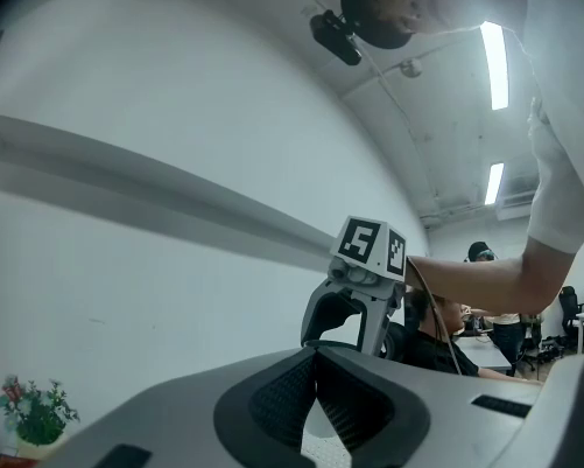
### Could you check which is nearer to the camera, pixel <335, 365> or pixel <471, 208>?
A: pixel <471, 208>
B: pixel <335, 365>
B: pixel <335, 365>

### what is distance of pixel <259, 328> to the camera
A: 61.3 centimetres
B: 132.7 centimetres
A: 61.3 centimetres

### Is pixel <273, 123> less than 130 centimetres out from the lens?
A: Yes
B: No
A: Yes

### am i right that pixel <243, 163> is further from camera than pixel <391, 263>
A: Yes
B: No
A: Yes

